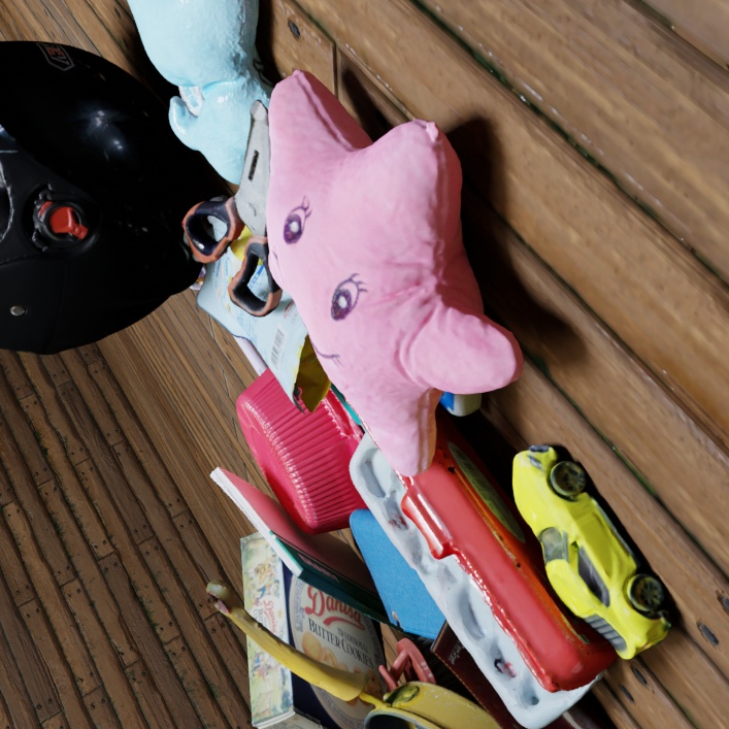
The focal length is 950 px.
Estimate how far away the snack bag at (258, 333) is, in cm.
73.3
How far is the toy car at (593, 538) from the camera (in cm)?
44.1
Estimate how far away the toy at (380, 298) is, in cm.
43.7
